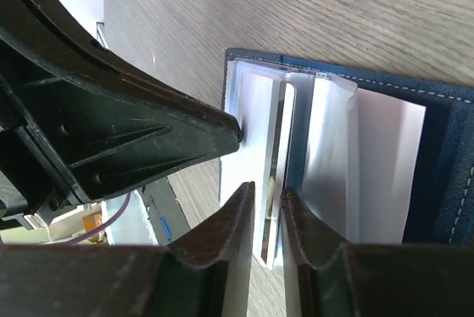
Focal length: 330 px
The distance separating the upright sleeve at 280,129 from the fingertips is 3 cm.
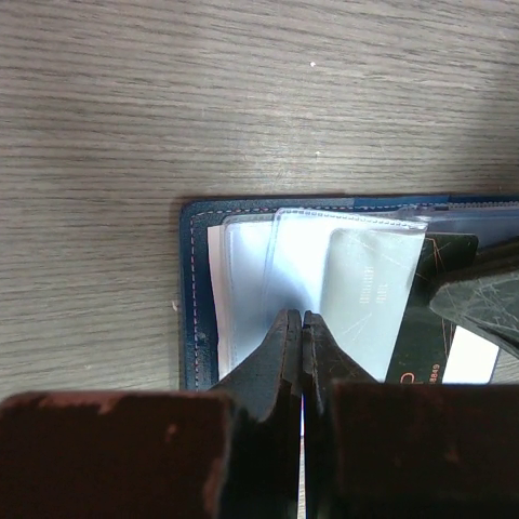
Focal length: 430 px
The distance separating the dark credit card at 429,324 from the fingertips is 6 cm.
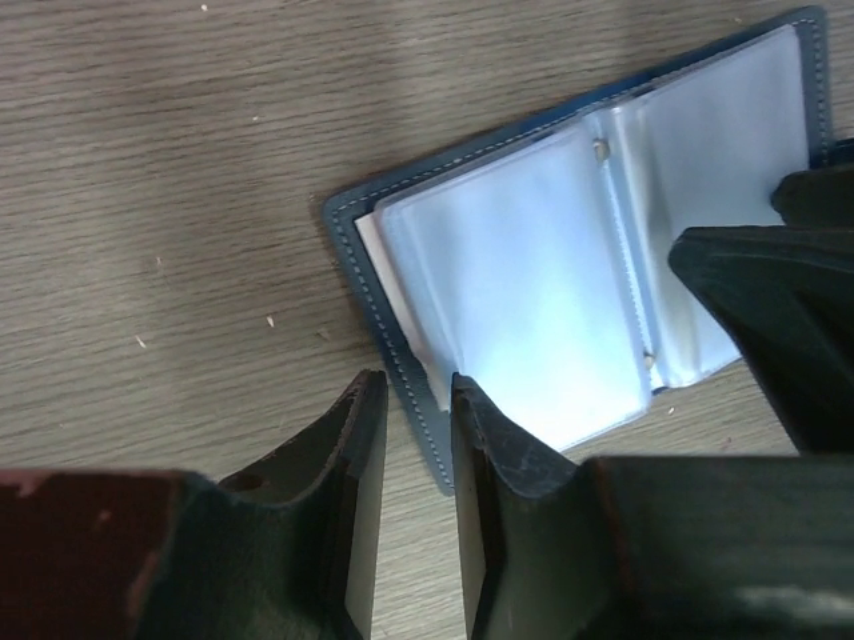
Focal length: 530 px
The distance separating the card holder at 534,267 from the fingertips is 5 cm.
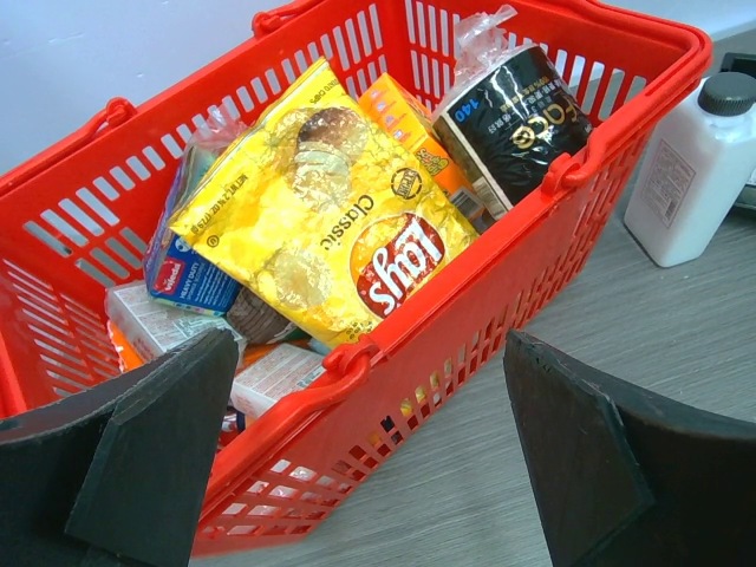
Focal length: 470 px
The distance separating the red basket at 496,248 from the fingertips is 11 cm.
